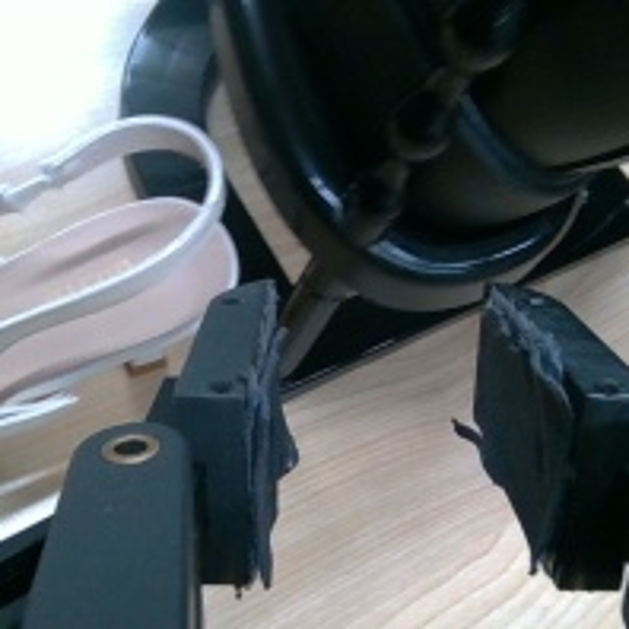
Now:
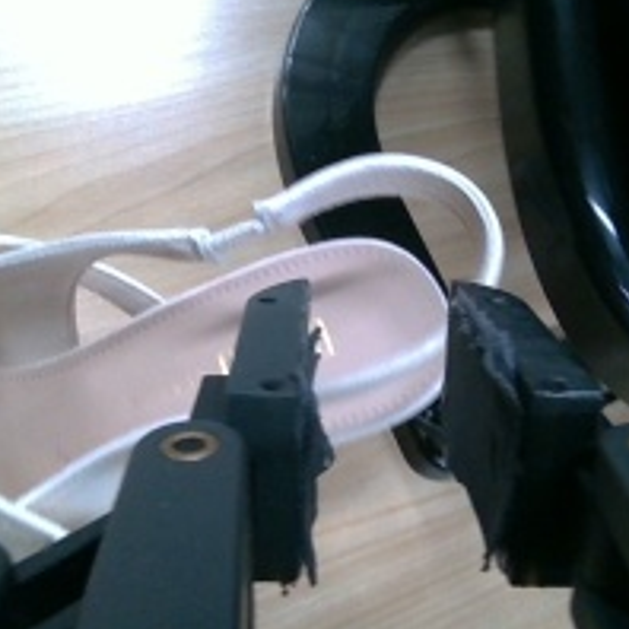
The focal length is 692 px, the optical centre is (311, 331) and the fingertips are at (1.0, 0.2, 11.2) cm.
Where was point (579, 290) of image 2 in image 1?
[295, 201]
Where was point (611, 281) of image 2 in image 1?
[312, 189]
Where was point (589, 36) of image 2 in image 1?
[277, 15]
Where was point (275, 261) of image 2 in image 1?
[91, 220]
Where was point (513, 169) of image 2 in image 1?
[238, 120]
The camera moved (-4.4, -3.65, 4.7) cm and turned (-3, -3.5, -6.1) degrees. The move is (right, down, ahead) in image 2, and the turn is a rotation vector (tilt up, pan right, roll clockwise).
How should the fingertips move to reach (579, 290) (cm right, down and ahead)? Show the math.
In image 1: (295, 201)
Lens distortion: small
Without the rotation = (295, 201) rotated by (3, 3.5, 6.1) degrees = (353, 164)
Parallax in x = 353 - 579 = -226 px
Pixels from centre = 353 - 311 = 42 px
Depth = (focal length × move right - pixels from centre × move ahead) / parallax = (692 × (-4.4) - 42 × 4.7) / (-226) = (-3044.8 - 197.4) / (-226) = -3242.2 / (-226) = 14.3 cm
Right of the camera = (x - centre x) × depth / focal length = (579 - 311) × 14.3 / 692 = 5.5 cm
Down from the camera = (y - centre y) × depth / focal length = (290 - 331) × 14.3 / 692 = -0.8 cm
Offset = (right, down, depth) - fingertips = (5.5, -0.8, 14.3) - (1.0, 0.2, 11.2) = (4.5, -1.0, 3.1) cm
Between the fingers? no
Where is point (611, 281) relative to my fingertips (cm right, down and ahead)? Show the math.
In image 1: (312, 189)
Lens distortion: small
Without the rotation = (312, 189) rotated by (3, 3.5, 6.1) degrees = (372, 154)
Parallax in x = 372 - 611 = -239 px
Pixels from centre = 372 - 311 = 61 px
Depth = (focal length × move right - pixels from centre × move ahead) / parallax = (692 × (-4.4) - 61 × 4.7) / (-239) = (-3044.8 - 286.7) / (-239) = -3331.5 / (-239) = 13.9 cm
Right of the camera = (x - centre x) × depth / focal length = (611 - 311) × 13.9 / 692 = 6.0 cm
Down from the camera = (y - centre y) × depth / focal length = (281 - 331) × 13.9 / 692 = -1.0 cm
Offset = (right, down, depth) - fingertips = (6.0, -1.0, 13.9) - (1.0, 0.2, 11.2) = (5.0, -1.2, 2.7) cm
Between the fingers? no
